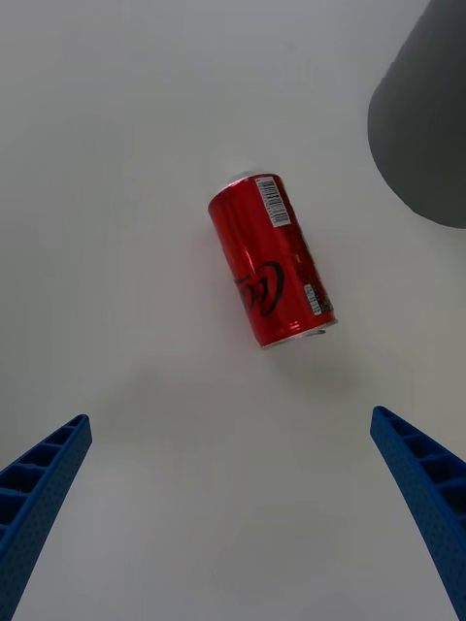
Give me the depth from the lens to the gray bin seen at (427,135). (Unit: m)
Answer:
Around 0.251 m.
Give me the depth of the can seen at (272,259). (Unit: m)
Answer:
Around 0.223 m.
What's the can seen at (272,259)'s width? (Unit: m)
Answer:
Something like 0.049 m.
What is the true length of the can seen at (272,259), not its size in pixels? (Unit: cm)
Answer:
Estimated 10.1 cm.
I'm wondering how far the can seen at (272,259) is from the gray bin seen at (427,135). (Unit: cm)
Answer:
Just about 14.1 cm.
